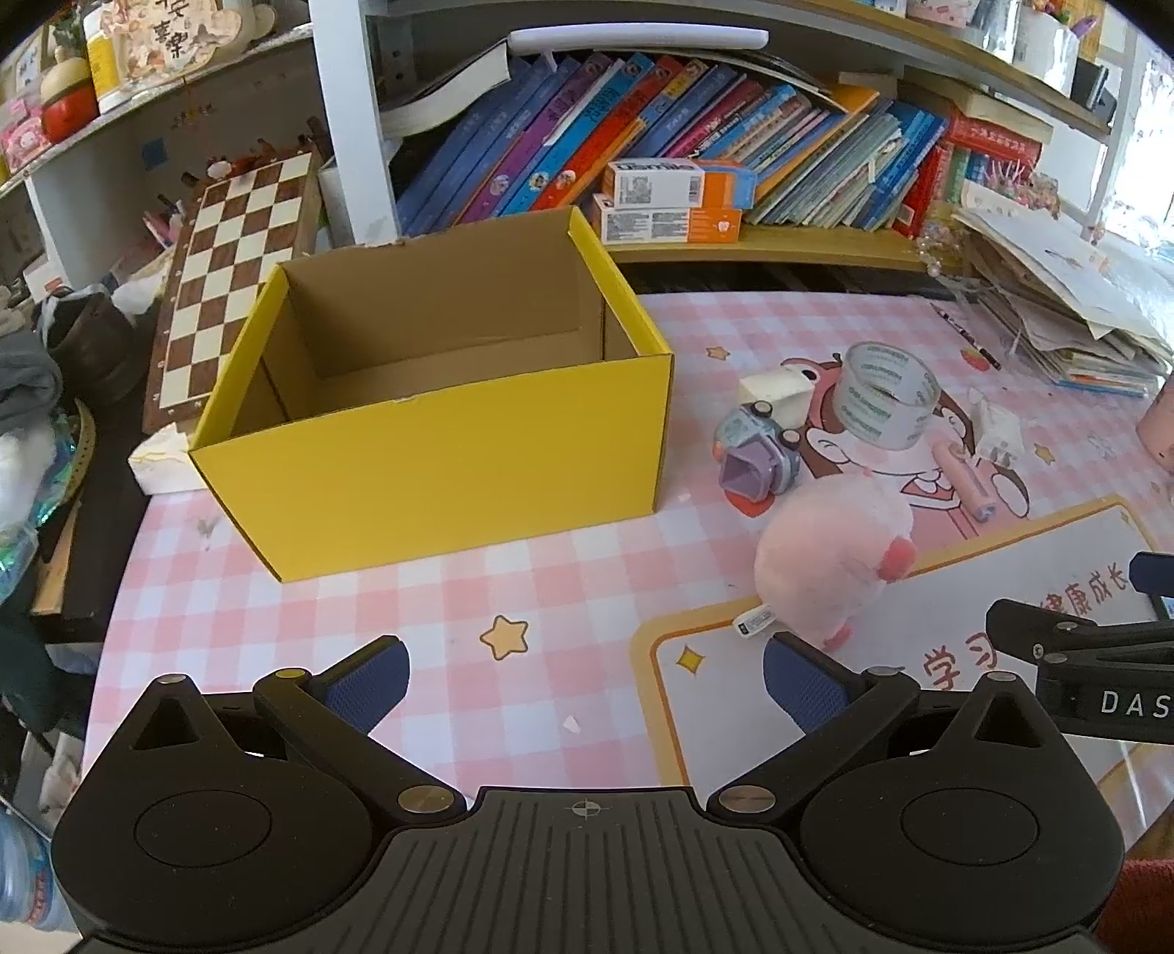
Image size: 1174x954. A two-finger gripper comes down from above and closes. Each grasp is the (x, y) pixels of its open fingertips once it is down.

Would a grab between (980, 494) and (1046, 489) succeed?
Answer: No

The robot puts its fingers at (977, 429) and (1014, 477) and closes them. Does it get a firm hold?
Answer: No

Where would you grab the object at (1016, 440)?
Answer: [[963, 448], [1025, 442]]

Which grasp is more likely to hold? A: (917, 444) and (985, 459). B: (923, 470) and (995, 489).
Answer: B

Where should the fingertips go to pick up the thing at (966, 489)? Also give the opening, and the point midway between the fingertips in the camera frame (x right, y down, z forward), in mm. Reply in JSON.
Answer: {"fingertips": [[936, 487], [987, 475]], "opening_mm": 64, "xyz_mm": [283, -20, 344]}

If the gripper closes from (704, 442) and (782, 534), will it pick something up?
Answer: No

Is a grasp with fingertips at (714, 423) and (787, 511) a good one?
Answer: Yes

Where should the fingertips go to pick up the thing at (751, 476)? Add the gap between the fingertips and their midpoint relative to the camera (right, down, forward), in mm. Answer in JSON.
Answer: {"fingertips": [[710, 423], [803, 506]], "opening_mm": 88, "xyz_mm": [108, -28, 342]}

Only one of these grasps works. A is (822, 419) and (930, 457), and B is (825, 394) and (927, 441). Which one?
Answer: B

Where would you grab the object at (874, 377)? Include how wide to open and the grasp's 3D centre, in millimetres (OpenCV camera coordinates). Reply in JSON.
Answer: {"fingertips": [[832, 377], [930, 427]], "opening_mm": 90, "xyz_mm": [232, -83, 385]}

